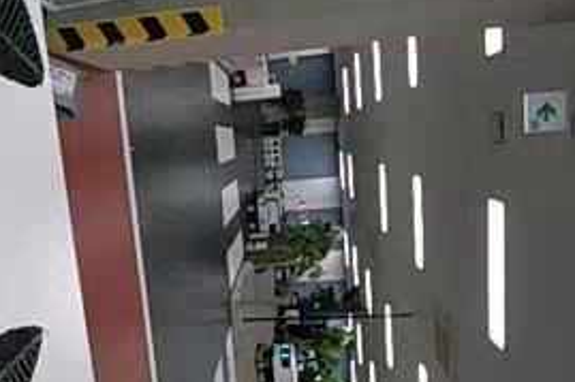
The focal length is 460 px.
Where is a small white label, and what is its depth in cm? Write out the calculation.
Pixel: (548, 116)
Endpoints: (544, 91), (547, 132)
Apparent span = √((547 − 544)² + (132 − 91)²) = 41 px
Real span ≈ 23.3 cm
Distance = focal length × real span / apparent span = 460 × 23.3 / 41 = 261.4 cm
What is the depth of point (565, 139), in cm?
278.1
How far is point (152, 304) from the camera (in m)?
3.524
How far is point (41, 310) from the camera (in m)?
0.439
